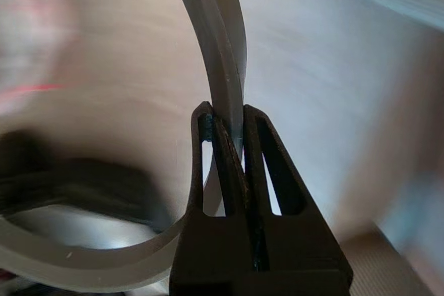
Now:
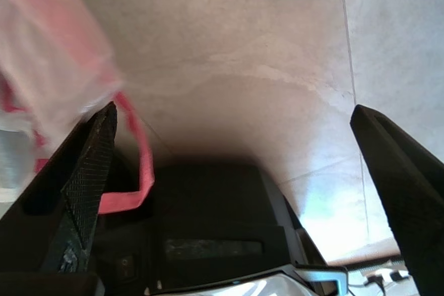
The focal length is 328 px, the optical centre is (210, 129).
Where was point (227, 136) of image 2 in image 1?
[134, 150]
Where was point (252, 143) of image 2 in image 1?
[152, 160]
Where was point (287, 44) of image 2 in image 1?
[180, 87]
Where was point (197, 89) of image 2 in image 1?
[116, 105]
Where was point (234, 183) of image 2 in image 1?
[131, 179]
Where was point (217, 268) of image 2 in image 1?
[101, 208]
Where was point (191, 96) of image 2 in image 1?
[111, 110]
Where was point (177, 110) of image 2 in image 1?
[99, 119]
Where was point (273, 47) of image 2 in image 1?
[171, 87]
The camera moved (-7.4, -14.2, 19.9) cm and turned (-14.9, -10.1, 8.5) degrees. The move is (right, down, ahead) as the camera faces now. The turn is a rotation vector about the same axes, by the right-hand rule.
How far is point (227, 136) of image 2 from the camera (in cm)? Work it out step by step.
In image 1: (134, 150)
Lens distortion: small
Without the rotation = (134, 150) rotated by (14.9, 10.1, -8.5) degrees = (190, 71)
Disparity in y = 71 − 136 = -65 px
Pixels from centre = 71 − 129 = -58 px
Depth = (focal length × move down − pixels from centre × move ahead) ÷ disparity = (328 × (-14.2) − (-58) × 19.9) ÷ (-65) = (-4657.6 − (-1154.2)) ÷ (-65) = -3503.4 ÷ (-65) = 53.9 cm
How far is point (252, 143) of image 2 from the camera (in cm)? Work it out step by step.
In image 1: (152, 160)
Lens distortion: small
Without the rotation = (152, 160) rotated by (14.9, 10.1, -8.5) degrees = (209, 78)
Disparity in y = 78 − 143 = -65 px
Pixels from centre = 78 − 129 = -51 px
Depth = (focal length × move down − pixels from centre × move ahead) ÷ disparity = (328 × (-14.2) − (-51) × 19.9) ÷ (-65) = (-4657.6 − (-1014.9)) ÷ (-65) = -3642.7 ÷ (-65) = 56.0 cm
